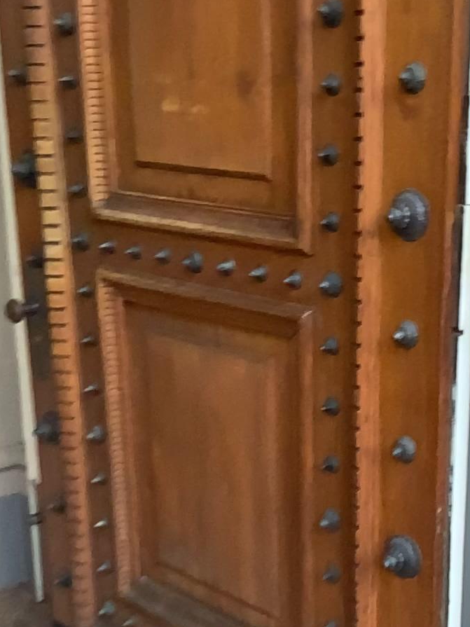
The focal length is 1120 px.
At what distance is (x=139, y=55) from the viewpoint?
86.4 inches

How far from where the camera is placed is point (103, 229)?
233 centimetres

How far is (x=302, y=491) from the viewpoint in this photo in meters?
2.02

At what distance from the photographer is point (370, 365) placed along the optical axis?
1.81 meters

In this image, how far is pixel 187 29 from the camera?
6.82ft

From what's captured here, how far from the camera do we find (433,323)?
170 cm

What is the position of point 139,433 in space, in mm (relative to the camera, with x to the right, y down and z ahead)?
(-202, 257, 2394)

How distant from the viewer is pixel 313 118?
1874mm

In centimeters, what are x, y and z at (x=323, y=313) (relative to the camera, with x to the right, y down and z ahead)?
(15, 0, 190)

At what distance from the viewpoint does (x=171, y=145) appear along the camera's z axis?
2.16 meters

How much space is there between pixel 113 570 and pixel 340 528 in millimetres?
748

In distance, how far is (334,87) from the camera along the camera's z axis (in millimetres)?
1831

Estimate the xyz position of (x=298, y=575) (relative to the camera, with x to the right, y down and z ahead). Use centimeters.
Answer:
(12, 49, 207)
